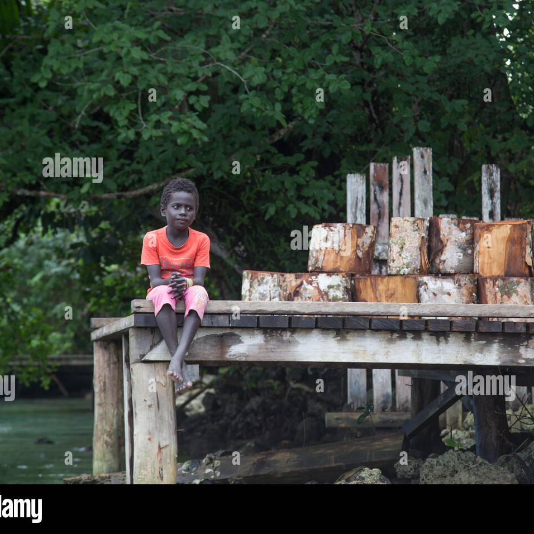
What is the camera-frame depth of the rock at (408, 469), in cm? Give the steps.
Edge pixels: (393, 466), (421, 466)
Real size parallel to the image plane ≈ 25.3 cm
Size in the image = 421 − 393 = 28 px
Focal length ≈ 800 px
Distance = focal length × real size ÷ size in the image = 800 × 25.3 ÷ 28 = 722.9 cm
